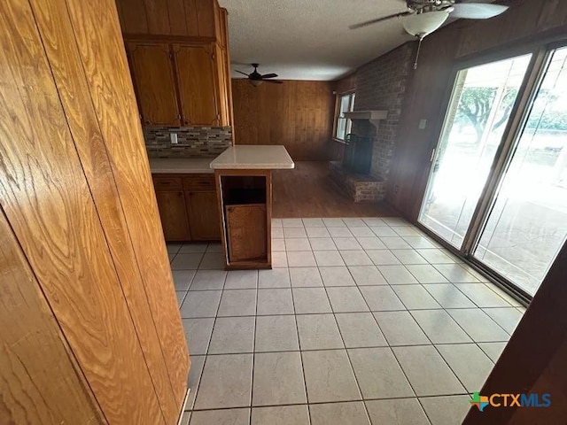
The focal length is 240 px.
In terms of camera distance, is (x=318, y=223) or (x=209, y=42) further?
(x=318, y=223)

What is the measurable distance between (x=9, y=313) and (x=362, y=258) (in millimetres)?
2536

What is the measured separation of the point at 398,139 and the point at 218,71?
2796mm

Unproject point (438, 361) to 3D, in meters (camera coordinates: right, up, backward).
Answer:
(0.97, -0.93, -1.49)

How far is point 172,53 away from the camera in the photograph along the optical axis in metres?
2.30

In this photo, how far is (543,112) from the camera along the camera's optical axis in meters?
1.86

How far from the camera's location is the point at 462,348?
1.58 metres

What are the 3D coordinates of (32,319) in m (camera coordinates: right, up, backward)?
(-0.46, -0.19, -0.43)

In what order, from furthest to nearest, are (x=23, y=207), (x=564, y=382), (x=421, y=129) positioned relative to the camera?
(x=421, y=129) → (x=564, y=382) → (x=23, y=207)

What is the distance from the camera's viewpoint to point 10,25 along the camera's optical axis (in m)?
0.40

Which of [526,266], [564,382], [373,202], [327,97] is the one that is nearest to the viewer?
[564,382]

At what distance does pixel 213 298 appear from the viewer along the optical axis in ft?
6.42

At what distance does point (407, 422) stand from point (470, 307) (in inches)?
46.4

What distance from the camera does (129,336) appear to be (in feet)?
2.47

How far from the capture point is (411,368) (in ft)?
4.73

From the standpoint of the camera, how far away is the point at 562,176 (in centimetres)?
175

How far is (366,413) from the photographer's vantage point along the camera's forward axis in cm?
123

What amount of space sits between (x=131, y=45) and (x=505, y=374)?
130 inches

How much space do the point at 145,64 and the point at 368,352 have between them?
310 cm

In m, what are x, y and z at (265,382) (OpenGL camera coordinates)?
(-0.10, -0.96, -1.35)

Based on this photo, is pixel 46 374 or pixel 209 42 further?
pixel 209 42

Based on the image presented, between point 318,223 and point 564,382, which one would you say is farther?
point 318,223

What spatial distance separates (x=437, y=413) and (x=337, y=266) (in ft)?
4.21
